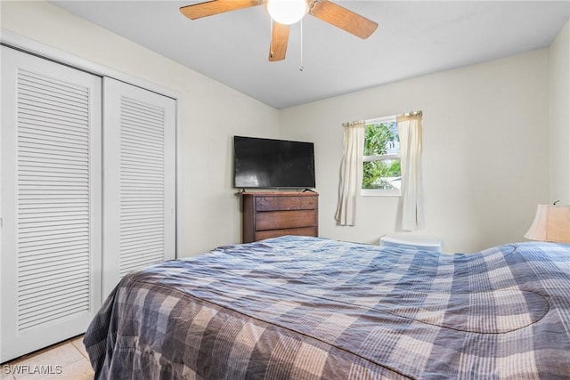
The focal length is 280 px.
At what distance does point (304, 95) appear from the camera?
12.4 ft

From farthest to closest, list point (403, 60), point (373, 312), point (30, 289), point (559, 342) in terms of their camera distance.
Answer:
point (403, 60) > point (30, 289) > point (373, 312) > point (559, 342)

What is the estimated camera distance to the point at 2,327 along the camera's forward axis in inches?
71.1

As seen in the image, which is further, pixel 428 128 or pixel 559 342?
pixel 428 128

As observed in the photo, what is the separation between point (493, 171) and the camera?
9.14 feet

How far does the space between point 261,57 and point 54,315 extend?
277cm

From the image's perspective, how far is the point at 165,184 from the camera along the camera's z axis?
9.16 feet

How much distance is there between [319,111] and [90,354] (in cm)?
357

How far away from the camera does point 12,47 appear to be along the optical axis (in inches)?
73.0

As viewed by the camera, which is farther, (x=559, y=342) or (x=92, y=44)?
(x=92, y=44)

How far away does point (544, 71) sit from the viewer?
255 cm

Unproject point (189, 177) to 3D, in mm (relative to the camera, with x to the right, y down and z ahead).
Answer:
(-1049, -137, 3045)

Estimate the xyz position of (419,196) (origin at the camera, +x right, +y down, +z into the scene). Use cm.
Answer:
(152, 7, 314)

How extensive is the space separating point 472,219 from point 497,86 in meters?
1.34

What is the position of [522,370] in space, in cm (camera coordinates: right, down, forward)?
(48, 36, 56)

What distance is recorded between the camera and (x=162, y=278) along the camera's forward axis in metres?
1.19

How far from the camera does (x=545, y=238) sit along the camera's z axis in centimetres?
173

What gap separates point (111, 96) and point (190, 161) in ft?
3.10

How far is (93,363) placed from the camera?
1323mm

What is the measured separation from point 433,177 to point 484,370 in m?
2.85

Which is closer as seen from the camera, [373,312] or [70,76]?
[373,312]

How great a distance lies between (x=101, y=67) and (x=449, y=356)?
112 inches

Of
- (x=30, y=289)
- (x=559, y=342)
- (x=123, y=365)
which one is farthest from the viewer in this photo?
(x=30, y=289)
